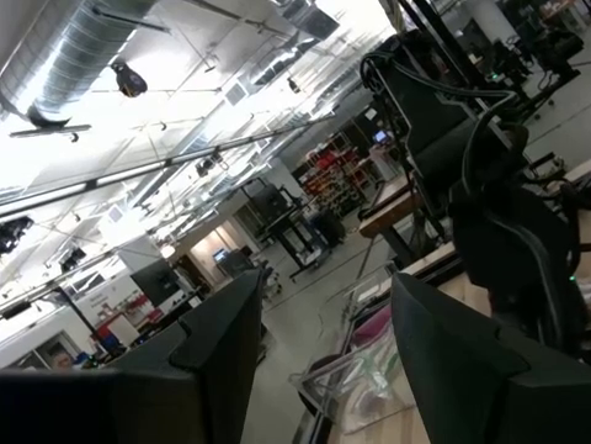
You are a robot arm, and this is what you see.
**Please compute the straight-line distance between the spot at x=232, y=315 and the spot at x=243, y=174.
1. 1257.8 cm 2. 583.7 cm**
2. 583.7 cm

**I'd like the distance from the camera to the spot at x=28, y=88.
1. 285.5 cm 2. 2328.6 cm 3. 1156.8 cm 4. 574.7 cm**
1. 285.5 cm

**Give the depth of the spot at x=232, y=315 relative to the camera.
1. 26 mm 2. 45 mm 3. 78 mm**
3. 78 mm

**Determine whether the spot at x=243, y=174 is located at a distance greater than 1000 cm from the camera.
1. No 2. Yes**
1. No

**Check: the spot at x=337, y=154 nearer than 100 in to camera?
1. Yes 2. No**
2. No

